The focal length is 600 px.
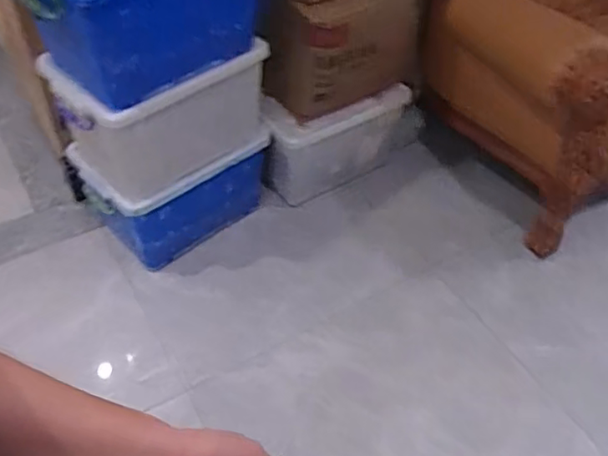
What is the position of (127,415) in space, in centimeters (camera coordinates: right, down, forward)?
(-13.2, 14.0, 45.2)

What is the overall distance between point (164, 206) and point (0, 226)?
67.7cm

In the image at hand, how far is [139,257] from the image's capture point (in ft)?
5.670

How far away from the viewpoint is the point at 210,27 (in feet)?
4.509

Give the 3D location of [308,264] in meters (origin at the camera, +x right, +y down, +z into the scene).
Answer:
(0.013, 0.106, 1.763)

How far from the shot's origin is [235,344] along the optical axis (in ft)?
5.202

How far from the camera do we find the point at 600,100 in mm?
1356

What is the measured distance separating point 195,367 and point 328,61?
0.878 meters

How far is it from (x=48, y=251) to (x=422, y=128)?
123.1cm

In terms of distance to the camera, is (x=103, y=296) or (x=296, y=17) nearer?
(x=296, y=17)

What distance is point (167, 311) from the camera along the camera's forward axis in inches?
65.53

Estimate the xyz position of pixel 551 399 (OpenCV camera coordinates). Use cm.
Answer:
(62.5, 43.3, 152.5)

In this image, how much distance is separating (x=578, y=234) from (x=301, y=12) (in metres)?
1.051

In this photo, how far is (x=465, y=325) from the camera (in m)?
1.671

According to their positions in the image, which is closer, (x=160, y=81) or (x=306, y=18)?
(x=160, y=81)

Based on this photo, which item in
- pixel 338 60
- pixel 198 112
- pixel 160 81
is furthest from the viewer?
pixel 338 60

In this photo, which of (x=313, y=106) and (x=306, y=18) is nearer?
(x=306, y=18)

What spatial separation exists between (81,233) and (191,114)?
0.604 meters

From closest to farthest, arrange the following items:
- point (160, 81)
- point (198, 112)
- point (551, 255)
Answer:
point (160, 81), point (198, 112), point (551, 255)

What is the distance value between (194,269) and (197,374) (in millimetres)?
320

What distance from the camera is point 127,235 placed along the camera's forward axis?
1702mm

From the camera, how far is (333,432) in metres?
1.432

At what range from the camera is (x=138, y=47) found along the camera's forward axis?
4.101 feet
